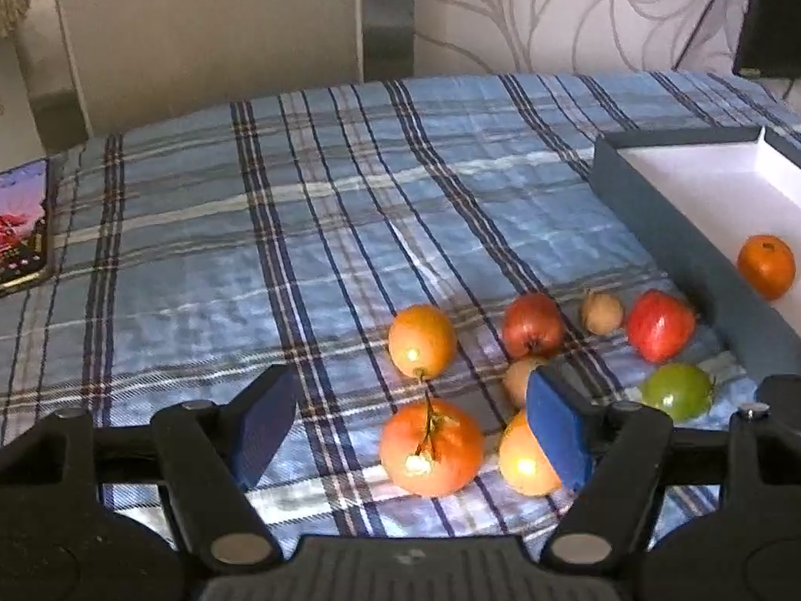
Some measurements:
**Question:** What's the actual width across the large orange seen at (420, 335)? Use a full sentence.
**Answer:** A grasp on the large orange seen at (420, 335) requires a jaw opening of about 3.0 centimeters.

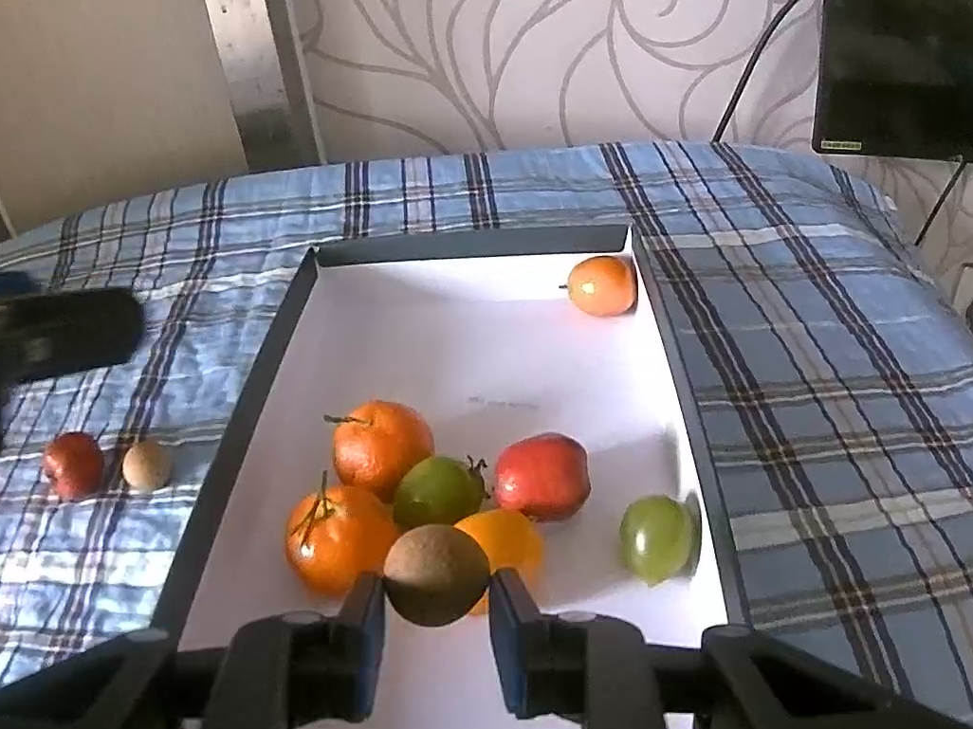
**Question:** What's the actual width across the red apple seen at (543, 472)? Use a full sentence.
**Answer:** A grasp on the red apple seen at (543, 472) requires a jaw opening of about 3.3 centimeters.

